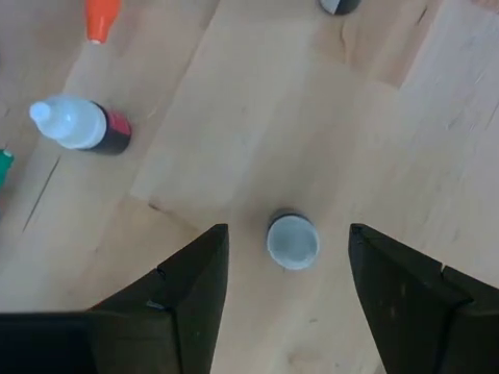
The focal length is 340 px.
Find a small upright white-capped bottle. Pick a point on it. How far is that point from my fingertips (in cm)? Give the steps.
Where the fingertips would meet: at (296, 243), depth ≈ 10.9 cm
Small upright white-capped bottle: at (293, 240), depth ≈ 11.8 cm
Forward = object depth - fingertip depth = 11.8 - 10.9 = 0.9 cm
Right of the fingertips ≈ 0.0 cm
Down from the fingertips ≈ 0.1 cm
Straight-line distance = √(forward² + right² + down²) = √(0.9² + 0.0² + 0.1²) = 0.9 cm
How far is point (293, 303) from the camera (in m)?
0.15
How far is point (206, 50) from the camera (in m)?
0.15
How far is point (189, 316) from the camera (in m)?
0.07
